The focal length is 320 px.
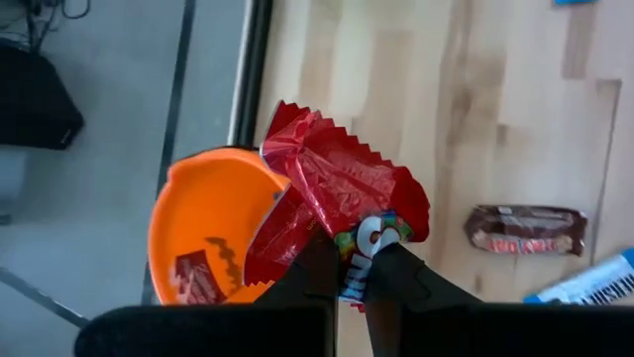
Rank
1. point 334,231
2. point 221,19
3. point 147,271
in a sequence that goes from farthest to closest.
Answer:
point 147,271
point 221,19
point 334,231

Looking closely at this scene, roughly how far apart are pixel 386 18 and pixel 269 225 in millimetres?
322

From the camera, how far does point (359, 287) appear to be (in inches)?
3.49

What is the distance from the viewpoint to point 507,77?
0.984 ft

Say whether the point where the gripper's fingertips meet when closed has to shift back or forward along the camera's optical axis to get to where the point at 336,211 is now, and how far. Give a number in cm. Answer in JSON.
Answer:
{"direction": "back", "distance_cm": 2.4}

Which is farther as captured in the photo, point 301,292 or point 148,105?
point 148,105

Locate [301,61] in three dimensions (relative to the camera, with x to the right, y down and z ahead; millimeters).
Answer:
(-22, -145, 388)

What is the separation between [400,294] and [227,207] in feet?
1.02

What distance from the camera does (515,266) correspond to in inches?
11.51

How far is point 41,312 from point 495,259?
106.57 inches

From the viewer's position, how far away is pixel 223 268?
0.35 meters

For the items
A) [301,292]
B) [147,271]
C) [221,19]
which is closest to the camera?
[301,292]

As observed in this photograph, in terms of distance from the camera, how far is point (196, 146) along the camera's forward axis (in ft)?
5.06

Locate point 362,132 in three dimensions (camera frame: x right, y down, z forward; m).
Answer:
(0.047, -0.054, 0.355)

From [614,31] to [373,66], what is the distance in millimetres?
207

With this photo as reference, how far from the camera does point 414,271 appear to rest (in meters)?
0.07

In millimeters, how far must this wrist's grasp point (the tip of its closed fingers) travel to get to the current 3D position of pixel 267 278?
32

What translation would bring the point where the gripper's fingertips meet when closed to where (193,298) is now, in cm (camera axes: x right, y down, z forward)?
(-12.8, 9.1, 19.0)

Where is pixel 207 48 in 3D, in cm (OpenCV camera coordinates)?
(-54.0, -64.1, 153.4)

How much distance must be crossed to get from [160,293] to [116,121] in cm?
185.0

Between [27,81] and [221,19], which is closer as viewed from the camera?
[221,19]

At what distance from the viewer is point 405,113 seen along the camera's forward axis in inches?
13.27

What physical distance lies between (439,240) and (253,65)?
298mm

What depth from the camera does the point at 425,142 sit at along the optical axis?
328 millimetres

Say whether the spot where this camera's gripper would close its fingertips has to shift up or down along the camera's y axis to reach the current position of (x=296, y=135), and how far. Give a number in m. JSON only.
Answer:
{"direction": "up", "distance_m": 0.032}

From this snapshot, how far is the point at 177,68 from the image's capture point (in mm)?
1608

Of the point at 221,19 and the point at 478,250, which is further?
the point at 221,19
